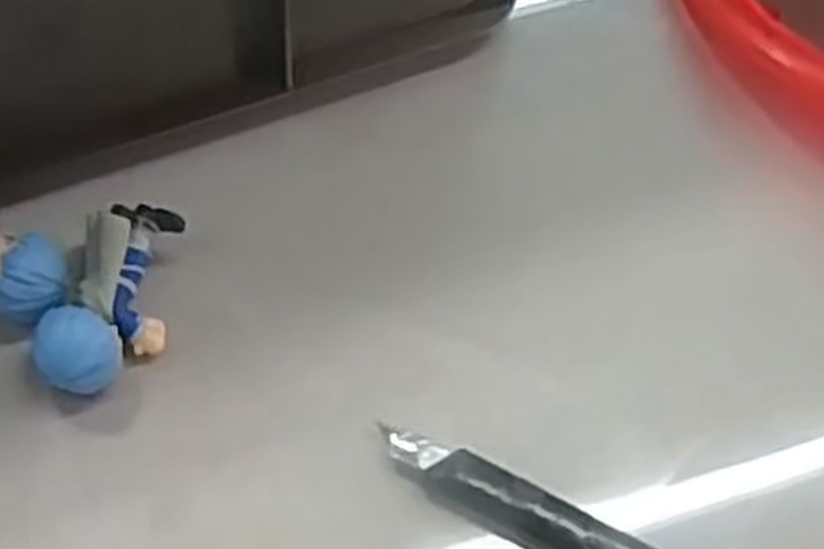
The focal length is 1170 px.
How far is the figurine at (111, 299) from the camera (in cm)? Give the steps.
Edge pixels: (164, 209), (70, 394)
True size: about 6.5 cm
Apparent size = sqrt((164 - 70)^2 + (394 - 209)^2) = 208 px
Depth = focal length * true size / apparent size = 1170 * 6.5 / 208 = 36.6 cm
